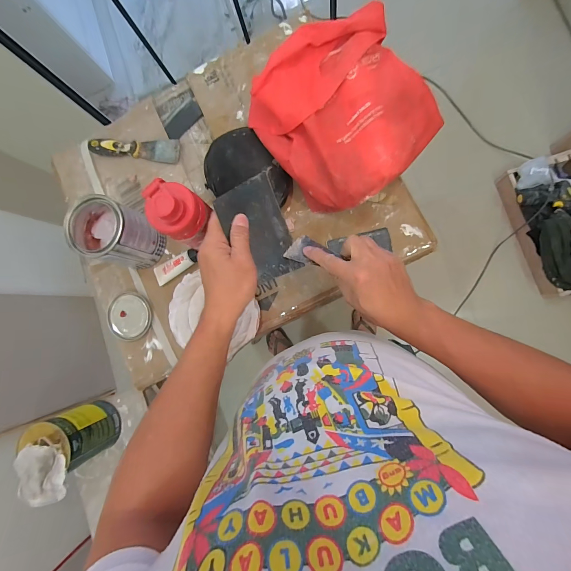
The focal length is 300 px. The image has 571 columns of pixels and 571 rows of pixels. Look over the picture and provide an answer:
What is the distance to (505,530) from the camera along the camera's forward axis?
14.2 cm

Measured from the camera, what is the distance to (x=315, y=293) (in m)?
0.560

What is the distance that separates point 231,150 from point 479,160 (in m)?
1.332

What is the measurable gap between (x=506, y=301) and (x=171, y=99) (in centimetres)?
154.5

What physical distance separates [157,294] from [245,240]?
31.3cm

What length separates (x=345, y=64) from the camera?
45.1 centimetres

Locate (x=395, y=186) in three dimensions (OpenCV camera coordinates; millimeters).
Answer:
(203, -182, 544)

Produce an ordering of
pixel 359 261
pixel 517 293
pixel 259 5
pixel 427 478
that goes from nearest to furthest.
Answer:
pixel 427 478, pixel 359 261, pixel 517 293, pixel 259 5

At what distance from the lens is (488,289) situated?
4.636ft

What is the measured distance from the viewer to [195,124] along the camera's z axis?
0.619 m

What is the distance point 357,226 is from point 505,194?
1177mm

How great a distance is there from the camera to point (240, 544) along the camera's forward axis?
0.562 feet

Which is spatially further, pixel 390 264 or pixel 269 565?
pixel 390 264

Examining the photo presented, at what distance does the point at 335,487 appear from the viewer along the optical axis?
7.86 inches

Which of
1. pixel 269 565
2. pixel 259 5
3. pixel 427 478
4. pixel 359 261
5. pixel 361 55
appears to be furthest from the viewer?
pixel 259 5

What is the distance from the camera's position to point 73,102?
128.3 cm

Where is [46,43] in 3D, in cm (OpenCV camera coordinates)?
(-103.3, -104.7, 127.9)

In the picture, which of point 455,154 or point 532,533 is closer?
point 532,533

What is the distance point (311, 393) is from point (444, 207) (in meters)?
1.599

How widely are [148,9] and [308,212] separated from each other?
1.912 metres

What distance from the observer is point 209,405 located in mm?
351

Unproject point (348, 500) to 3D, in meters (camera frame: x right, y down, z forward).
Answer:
(0.040, 0.138, 0.190)

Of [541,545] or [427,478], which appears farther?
[427,478]
